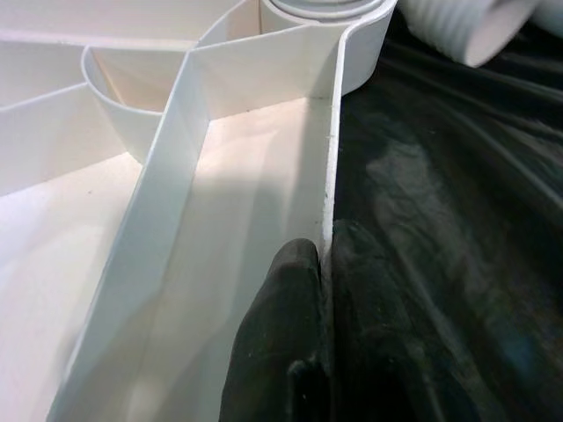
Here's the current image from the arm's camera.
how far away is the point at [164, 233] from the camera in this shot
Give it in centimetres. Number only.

15

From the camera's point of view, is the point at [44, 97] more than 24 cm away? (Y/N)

N.

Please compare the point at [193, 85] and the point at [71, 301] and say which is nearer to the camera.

point at [71, 301]

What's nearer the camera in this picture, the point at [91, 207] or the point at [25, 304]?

point at [25, 304]

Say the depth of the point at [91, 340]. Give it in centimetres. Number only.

10

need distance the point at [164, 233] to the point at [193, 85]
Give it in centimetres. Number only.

8

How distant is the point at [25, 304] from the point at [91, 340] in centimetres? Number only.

7

